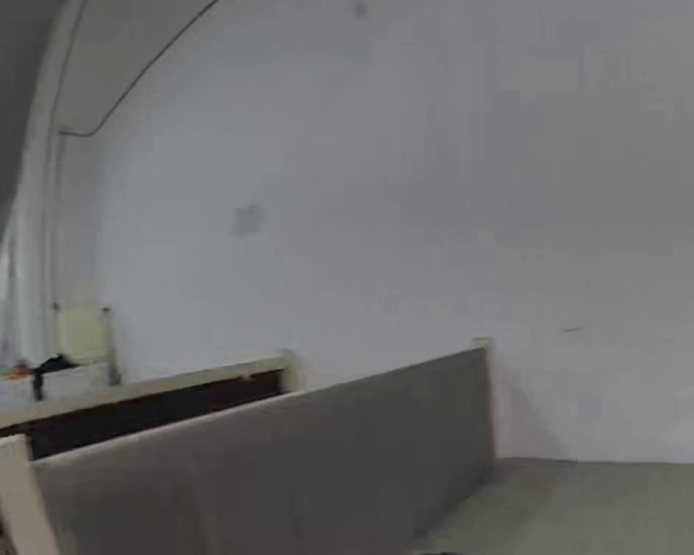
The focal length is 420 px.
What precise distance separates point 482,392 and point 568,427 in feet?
0.949

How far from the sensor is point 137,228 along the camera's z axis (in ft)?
9.734

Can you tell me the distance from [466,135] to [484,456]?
99.9cm

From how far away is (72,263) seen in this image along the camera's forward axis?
430.6cm

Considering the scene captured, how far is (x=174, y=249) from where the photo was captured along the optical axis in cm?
253.6

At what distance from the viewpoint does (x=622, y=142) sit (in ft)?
3.208

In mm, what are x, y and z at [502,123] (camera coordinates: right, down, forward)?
(455, -502, 1220)

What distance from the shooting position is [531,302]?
1.140m

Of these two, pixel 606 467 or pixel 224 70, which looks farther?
pixel 224 70

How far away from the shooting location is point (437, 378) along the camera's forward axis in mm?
916

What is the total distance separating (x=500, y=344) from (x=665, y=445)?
580 millimetres

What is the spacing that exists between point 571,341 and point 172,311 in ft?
7.548

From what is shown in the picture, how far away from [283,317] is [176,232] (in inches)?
44.95

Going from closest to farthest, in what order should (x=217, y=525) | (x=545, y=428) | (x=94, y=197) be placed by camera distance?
(x=217, y=525) < (x=545, y=428) < (x=94, y=197)

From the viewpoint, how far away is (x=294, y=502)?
1.771 ft

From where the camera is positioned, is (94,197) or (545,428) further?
(94,197)

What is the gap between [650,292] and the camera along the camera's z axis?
0.916 metres

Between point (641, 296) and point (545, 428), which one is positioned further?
point (545, 428)

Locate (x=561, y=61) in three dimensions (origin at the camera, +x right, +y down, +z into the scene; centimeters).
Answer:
(60.3, -70.6, 109.7)

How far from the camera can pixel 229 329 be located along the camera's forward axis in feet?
6.958

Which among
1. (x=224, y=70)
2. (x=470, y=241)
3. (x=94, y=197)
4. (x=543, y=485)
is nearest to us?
(x=543, y=485)

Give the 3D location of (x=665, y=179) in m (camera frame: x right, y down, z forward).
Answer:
(0.819, -0.315, 0.898)

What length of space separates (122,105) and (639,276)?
4.102 m
